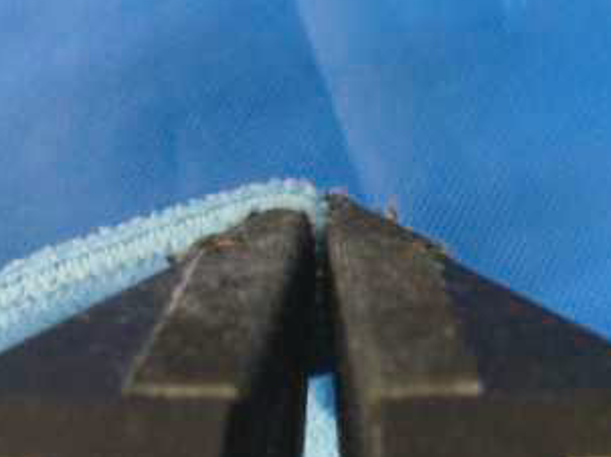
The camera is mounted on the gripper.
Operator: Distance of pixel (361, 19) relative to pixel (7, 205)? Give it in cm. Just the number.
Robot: 7.5
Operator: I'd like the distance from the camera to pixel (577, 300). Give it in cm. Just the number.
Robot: 24.1
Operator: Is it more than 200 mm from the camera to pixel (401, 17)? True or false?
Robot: true
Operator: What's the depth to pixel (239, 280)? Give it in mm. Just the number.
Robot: 114
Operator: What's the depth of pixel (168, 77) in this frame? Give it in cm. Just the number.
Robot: 24.8
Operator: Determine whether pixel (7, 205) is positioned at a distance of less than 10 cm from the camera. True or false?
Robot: false
